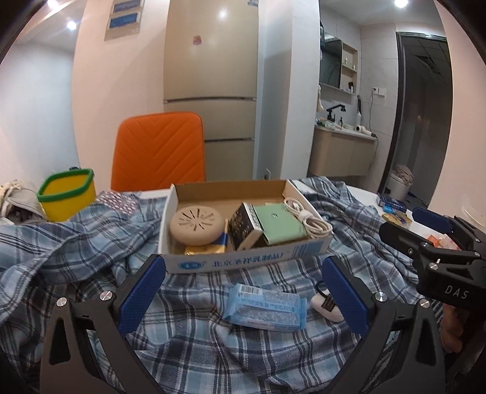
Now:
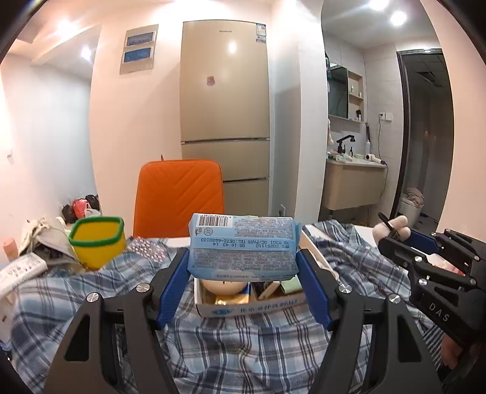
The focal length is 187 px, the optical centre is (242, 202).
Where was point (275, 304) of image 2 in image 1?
[256, 257]
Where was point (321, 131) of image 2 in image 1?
[311, 97]
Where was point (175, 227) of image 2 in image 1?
[151, 183]
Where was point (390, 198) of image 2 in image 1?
[379, 172]
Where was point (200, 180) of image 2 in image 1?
[179, 132]
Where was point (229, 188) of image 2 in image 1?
[212, 147]
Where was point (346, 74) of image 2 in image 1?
[341, 46]
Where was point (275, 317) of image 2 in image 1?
[256, 273]
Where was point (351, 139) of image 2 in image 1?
[342, 109]
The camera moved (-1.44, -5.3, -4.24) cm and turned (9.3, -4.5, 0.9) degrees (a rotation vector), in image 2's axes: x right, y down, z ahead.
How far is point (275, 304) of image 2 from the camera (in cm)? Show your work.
Match in image 1: (256, 257)
Lens distortion: too large to triangulate
Depth ≈ 25.7 cm
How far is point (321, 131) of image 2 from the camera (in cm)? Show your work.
Match in image 1: (311, 97)
Lens distortion: too large to triangulate
Depth ≈ 118.9 cm
